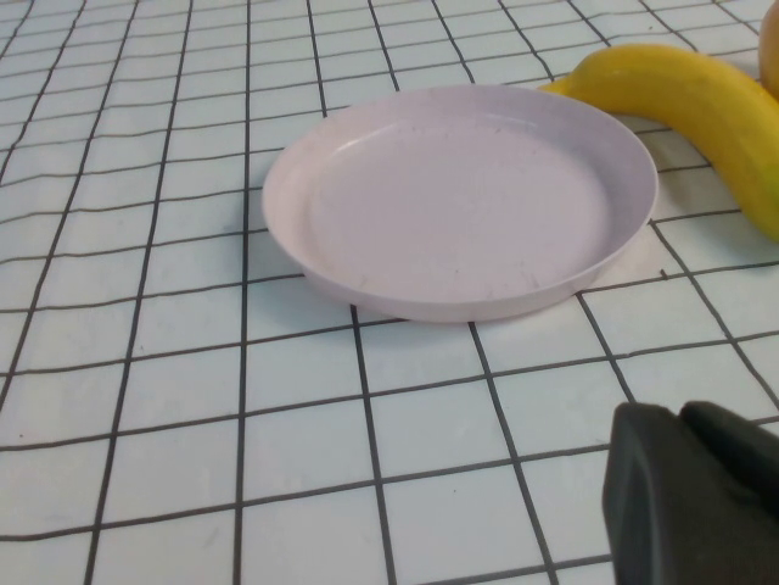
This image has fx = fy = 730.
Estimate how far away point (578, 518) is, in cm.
23.8
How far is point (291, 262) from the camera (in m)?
0.349
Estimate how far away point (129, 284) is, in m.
0.348
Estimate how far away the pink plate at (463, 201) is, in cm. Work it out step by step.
True span ≈ 18.1 cm
Edges: (262, 204), (654, 204)
Span in the image = 654 - 262 = 392 px
Depth = focal length * true span / span in the image = 730 * 18.1 / 392 = 33.7 cm
